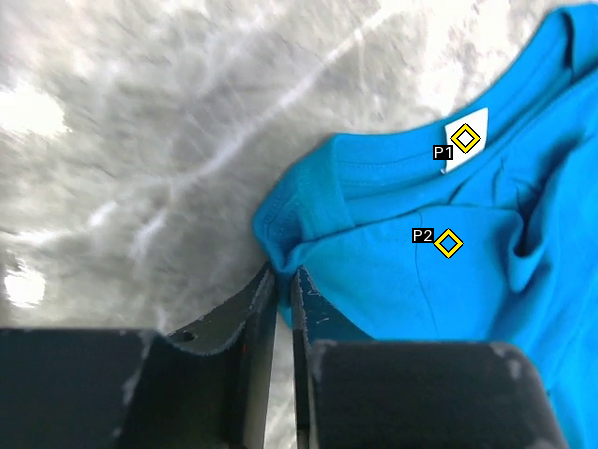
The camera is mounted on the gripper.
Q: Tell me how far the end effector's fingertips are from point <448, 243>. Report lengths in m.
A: 0.093 metres
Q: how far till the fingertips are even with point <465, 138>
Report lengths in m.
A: 0.065 metres
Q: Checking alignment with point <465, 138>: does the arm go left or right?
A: right
